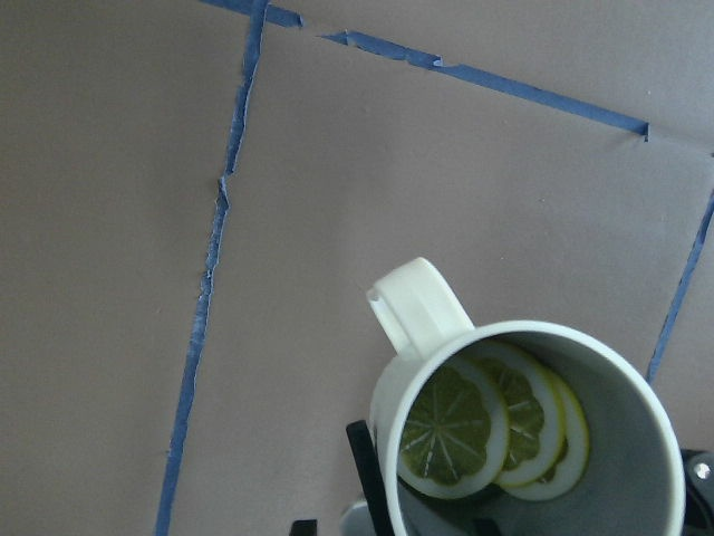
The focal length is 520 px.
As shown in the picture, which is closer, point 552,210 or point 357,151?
point 357,151

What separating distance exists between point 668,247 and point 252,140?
1.157 ft

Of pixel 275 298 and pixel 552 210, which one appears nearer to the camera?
pixel 275 298

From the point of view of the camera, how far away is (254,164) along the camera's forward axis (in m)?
0.344

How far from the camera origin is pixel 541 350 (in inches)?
8.42

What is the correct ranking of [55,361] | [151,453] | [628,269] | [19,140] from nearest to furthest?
[19,140] → [55,361] → [151,453] → [628,269]

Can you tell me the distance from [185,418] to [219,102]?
22.2 cm

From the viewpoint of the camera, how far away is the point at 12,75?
30.0 centimetres

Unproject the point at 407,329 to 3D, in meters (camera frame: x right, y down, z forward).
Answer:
(0.018, 0.021, 0.183)

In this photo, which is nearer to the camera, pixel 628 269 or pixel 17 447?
pixel 17 447

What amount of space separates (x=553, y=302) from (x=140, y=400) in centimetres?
32.7

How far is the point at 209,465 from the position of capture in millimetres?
391

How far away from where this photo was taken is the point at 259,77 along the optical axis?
0.332m

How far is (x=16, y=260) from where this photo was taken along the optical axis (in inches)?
12.80

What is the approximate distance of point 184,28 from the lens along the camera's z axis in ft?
1.033

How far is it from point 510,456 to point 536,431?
0.046ft

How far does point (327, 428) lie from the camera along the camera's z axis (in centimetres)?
40.6

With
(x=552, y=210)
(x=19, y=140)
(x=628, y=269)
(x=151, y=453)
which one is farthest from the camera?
(x=628, y=269)

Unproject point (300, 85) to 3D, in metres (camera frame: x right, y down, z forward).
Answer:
(-0.037, -0.121, 0.339)

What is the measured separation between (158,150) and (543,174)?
275mm

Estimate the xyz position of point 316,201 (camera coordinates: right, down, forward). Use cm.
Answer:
(-2.9, -4.8, 36.0)

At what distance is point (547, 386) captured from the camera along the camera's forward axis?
0.682 feet

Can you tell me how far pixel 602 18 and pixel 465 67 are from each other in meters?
0.112
